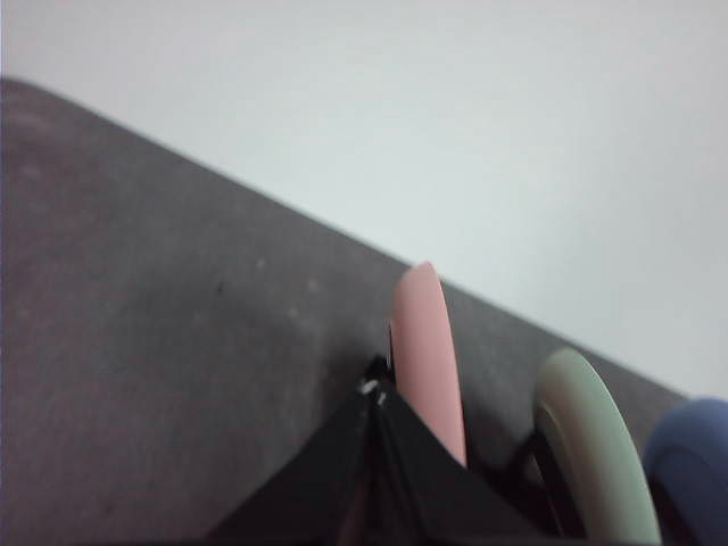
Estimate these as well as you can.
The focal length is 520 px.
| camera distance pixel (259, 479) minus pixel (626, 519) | 2 inches |
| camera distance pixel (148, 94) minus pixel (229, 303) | 7 inches |
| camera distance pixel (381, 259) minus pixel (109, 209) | 10 inches |
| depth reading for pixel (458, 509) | 3 inches |
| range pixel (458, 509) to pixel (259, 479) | 12 inches |
